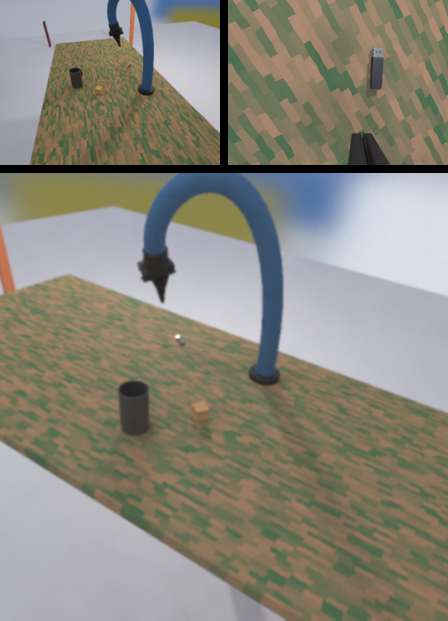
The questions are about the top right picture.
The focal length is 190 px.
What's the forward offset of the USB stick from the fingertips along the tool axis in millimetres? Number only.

157

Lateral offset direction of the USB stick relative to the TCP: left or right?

right

